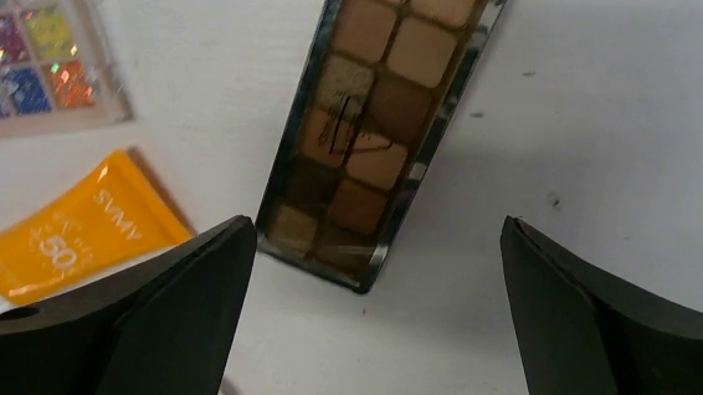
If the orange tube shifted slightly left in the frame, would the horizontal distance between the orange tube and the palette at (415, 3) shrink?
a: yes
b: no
b: no

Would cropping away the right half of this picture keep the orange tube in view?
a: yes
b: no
a: yes

